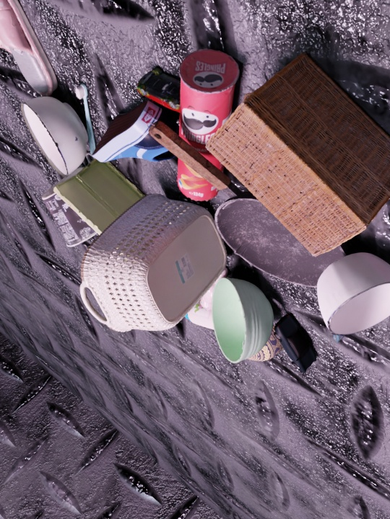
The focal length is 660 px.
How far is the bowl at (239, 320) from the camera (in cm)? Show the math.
Edges: (237, 278), (237, 363)
True size across the view ≈ 14.9 cm
Size in the image = 363 - 278 = 85 px
Distance from the camera = focal length × true size / size in the image = 660 × 14.9 / 85 = 115.7 cm
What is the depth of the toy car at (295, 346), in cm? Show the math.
Edges: (280, 318), (311, 364)
True size across the view ≈ 9.8 cm
Size in the image = √((311 - 280)² + (364 - 318)²) = 55 px
Distance from the camera = focal length × true size / size in the image = 660 × 9.8 / 55 = 117.6 cm
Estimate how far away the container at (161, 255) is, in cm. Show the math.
Edges: (204, 208), (97, 321)
True size across the view ≈ 26.1 cm
Size in the image = √((204 - 97)² + (321 - 208)²) = 156 px
Distance from the camera = focal length × true size / size in the image = 660 × 26.1 / 156 = 110.4 cm
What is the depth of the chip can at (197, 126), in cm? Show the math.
Edges: (214, 50), (187, 198)
True size across the view ≈ 20.5 cm
Size in the image = √((214 - 187)² + (198 - 50)²) = 150 px
Distance from the camera = focal length × true size / size in the image = 660 × 20.5 / 150 = 90.2 cm
